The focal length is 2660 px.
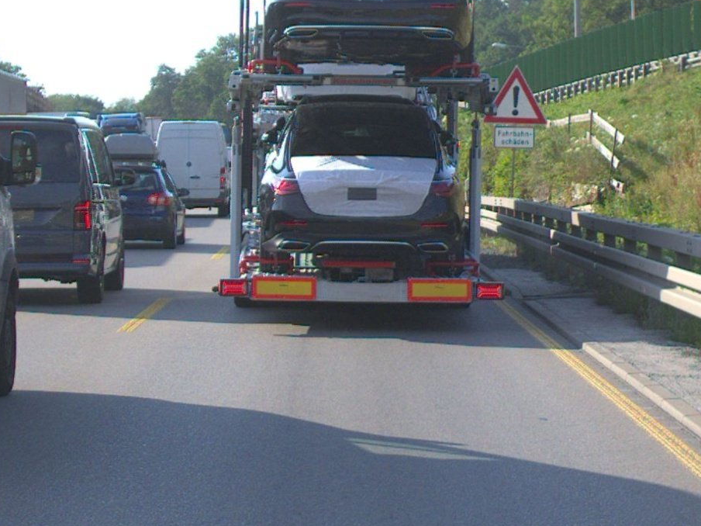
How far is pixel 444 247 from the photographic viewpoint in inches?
903

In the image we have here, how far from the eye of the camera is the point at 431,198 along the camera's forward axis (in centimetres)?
2292

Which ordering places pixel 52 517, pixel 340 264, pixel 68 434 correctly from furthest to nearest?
pixel 340 264, pixel 68 434, pixel 52 517

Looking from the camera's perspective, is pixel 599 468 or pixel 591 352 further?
pixel 591 352

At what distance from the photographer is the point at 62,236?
26.7m

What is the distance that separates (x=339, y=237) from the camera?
22.9 m

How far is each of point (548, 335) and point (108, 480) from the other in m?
11.0

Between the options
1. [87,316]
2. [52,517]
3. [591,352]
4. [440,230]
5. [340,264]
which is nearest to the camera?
[52,517]

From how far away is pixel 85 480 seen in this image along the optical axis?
12.6 meters

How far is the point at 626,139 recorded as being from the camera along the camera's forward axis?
177 feet

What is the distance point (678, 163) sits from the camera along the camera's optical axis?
1929 inches

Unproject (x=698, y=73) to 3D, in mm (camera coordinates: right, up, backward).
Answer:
(8382, 4540, -63908)

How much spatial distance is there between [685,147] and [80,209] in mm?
24531

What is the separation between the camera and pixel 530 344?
22.5 m

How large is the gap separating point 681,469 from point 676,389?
3932mm

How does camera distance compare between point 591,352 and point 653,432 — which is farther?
point 591,352

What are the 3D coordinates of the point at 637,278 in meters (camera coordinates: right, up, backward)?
(2.67, -0.14, -24.66)

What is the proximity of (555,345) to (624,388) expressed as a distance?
3983 millimetres

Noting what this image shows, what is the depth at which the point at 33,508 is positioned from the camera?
1165 cm

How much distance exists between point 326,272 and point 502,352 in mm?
3767

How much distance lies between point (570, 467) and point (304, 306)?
32.5 feet

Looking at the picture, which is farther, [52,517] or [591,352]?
[591,352]

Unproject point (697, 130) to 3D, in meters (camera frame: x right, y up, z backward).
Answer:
(6.74, 2.55, -51.51)
